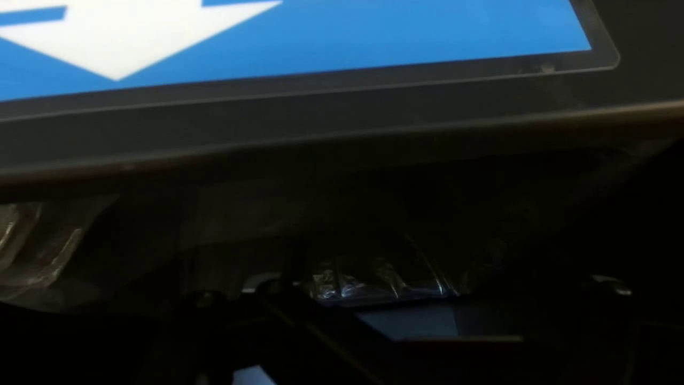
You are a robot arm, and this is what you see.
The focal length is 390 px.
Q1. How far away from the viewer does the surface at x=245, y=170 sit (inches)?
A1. ~4 inches

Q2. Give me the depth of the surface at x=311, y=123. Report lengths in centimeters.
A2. ~11 centimeters

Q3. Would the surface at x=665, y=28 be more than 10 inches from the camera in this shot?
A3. No

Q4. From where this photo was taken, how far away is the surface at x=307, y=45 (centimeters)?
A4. ~12 centimeters

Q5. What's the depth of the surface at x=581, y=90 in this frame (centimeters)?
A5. ~11 centimeters

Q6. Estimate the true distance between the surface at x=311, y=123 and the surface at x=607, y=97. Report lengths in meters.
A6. ~0.08 meters

